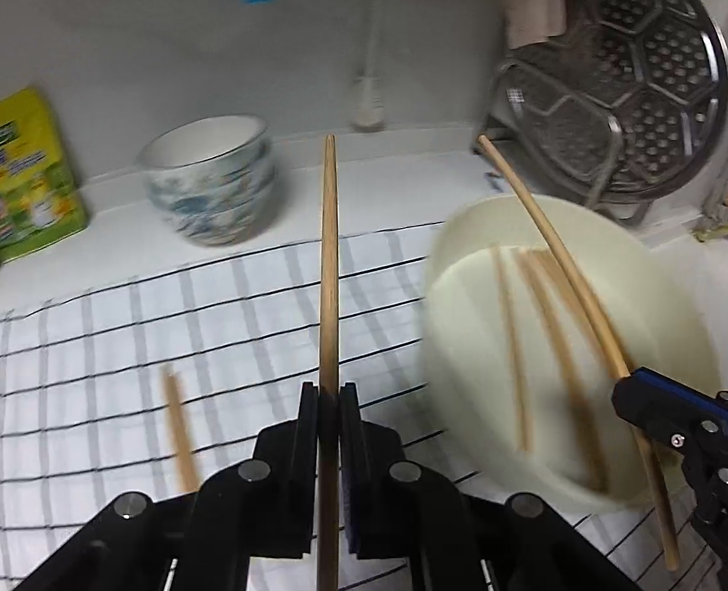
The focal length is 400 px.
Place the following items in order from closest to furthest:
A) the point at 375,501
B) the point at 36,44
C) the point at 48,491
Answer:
1. the point at 375,501
2. the point at 48,491
3. the point at 36,44

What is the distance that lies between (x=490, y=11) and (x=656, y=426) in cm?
50.6

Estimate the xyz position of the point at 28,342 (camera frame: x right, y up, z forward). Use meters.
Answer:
(-0.288, -0.042, 0.249)

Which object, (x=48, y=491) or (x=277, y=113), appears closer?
(x=48, y=491)

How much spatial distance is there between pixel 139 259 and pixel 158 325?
0.098m

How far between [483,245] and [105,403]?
0.351m

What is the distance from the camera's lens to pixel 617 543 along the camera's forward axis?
213 millimetres

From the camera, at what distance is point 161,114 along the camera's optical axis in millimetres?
349

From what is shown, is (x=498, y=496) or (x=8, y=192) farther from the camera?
(x=8, y=192)

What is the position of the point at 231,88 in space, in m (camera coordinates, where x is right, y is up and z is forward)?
(-0.137, 0.223, 0.366)

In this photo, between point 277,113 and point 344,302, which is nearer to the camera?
point 344,302

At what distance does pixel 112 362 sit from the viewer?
26.4 cm

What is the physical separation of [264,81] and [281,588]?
45.6cm

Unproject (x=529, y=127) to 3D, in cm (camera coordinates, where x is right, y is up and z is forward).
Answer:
(22.1, 21.8, 45.6)

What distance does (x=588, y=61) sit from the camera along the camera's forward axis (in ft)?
1.128

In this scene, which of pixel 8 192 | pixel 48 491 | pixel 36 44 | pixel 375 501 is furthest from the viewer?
pixel 8 192

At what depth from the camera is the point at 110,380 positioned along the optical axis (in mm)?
254

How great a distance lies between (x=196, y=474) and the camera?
0.223m

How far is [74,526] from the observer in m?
0.178

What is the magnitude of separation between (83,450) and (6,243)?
27.7 cm

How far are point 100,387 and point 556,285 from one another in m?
0.407

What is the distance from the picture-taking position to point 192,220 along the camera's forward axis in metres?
0.310

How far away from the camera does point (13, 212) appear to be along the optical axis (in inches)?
11.54
